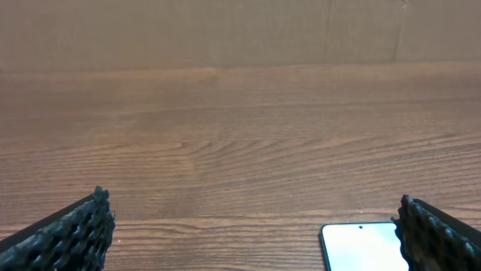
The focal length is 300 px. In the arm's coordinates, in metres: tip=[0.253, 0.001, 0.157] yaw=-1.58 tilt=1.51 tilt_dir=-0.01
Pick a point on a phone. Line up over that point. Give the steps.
Phone: pixel (360, 244)
Going straight down, the gripper lands: below the image
Error right in the image ~ 0.092 m
Error up in the image ~ 0.105 m
Image right, in the arm's axes = (cos(yaw), sin(yaw)) = (cos(-1.58), sin(-1.58)) = (-0.009, -1.000)
Image up, in the arm's axes = (-sin(yaw), cos(yaw)) = (1.000, -0.009)
Move = error right * image right + error up * image up = 0.092 * (-0.009, -1.000) + 0.105 * (1.000, -0.009) = (0.104, -0.093) m
Goal = tip + move = (0.253, 0.001) + (0.104, -0.093) = (0.357, -0.092) m
Length of the move = sqrt(0.104**2 + (-0.093)**2) = 0.140 m
Lined up to begin with (within 0.02 m)? 0.140 >= 0.02, so no
